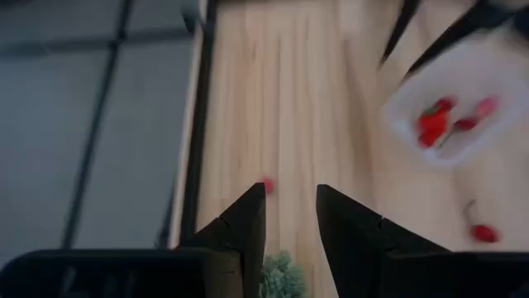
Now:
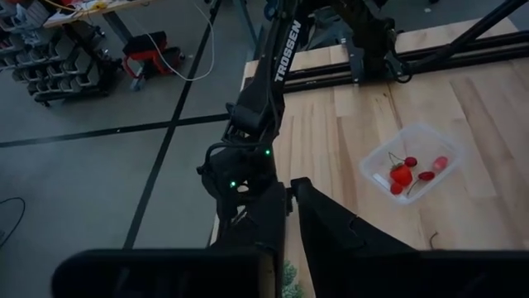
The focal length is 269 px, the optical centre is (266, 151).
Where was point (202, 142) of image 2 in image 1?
[157, 65]
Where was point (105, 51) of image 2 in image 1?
out of view
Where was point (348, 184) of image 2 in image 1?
[360, 132]
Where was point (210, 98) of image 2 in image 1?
[161, 7]
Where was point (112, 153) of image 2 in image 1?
[43, 78]
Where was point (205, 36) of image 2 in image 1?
out of view
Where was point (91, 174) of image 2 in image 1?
[18, 104]
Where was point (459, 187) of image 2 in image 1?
[509, 138]
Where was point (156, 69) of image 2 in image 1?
out of view
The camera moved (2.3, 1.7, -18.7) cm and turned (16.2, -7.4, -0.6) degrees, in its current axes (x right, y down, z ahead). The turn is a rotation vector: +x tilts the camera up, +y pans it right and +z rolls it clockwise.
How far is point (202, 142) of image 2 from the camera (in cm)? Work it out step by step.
Match in image 1: (157, 65)
Lens distortion: small
With the camera's turn undone = (157, 65) rotated by (-16.2, 7.4, 0.6) degrees = (200, 145)
Disparity in y = 145 - 142 = 3 px, too small to triangulate
Depth: about 202.5 cm
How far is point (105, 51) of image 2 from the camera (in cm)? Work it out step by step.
Match in image 1: out of view, so can't triangulate
Depth: about 296.2 cm
